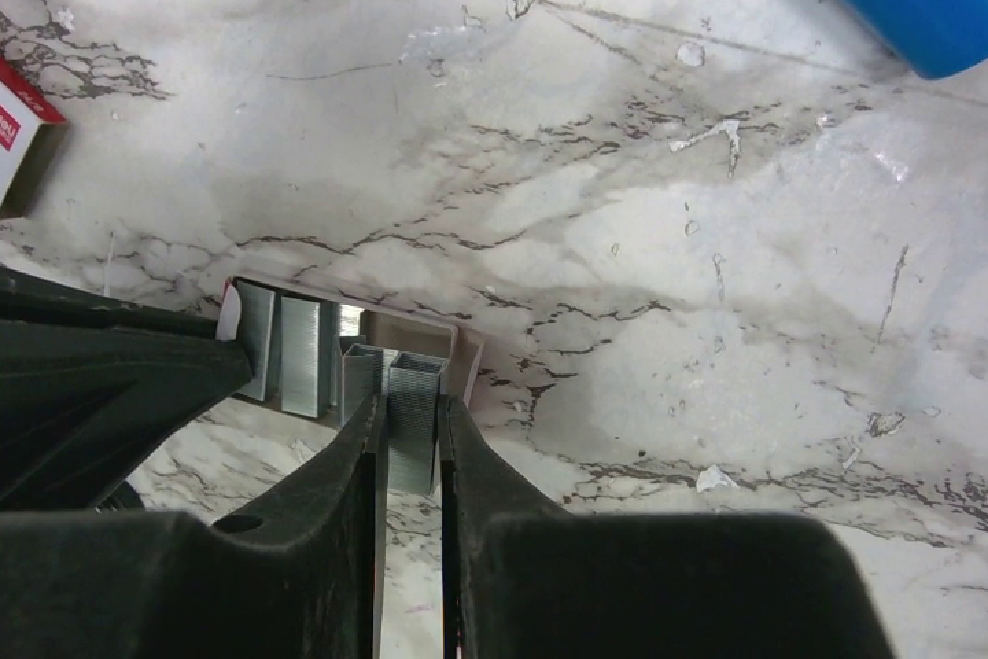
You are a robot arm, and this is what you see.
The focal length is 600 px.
Is the gripper more to the left than the blue cap located at (943, 33) is? Return a boolean.
true

Work out how far the blue cap located at (943, 33) is from the camera's viewpoint. [cm] Number only.
10.6

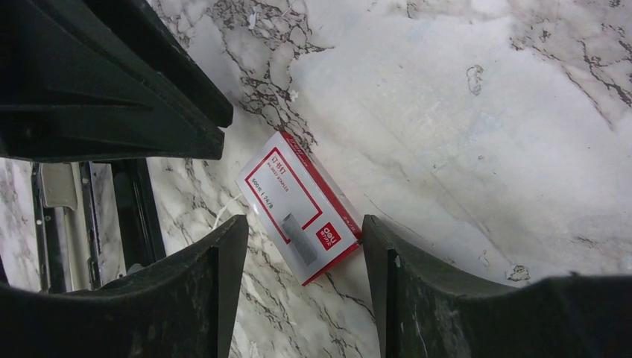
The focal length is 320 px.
Work out how far the white-labelled red box located at (299, 203) is from the camera's viewpoint. [cm] Number only.
16.2

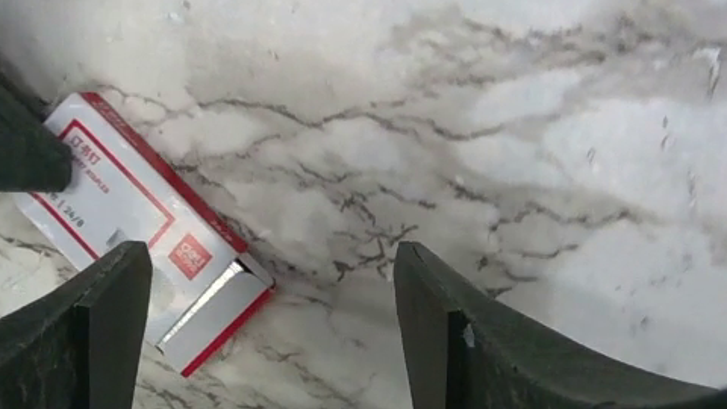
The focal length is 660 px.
Work out how far the white-labelled red box located at (126, 200) is from the camera's viewpoint. [cm] Number only.
19.1

